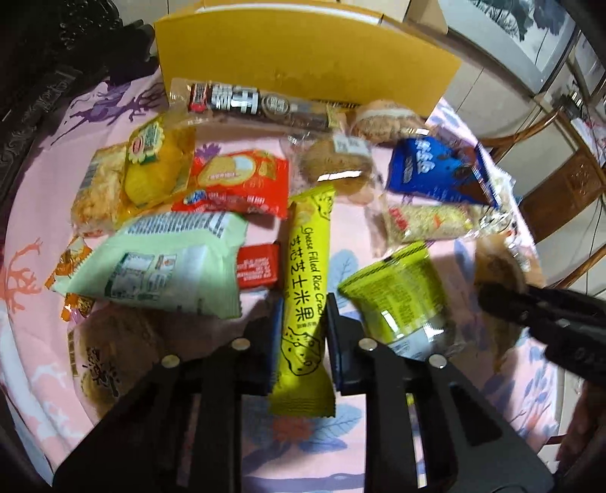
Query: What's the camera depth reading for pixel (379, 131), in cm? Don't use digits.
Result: twenty centimetres
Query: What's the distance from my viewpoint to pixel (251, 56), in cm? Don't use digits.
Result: sixteen centimetres
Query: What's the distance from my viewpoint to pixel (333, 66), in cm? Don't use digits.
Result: eighteen centimetres
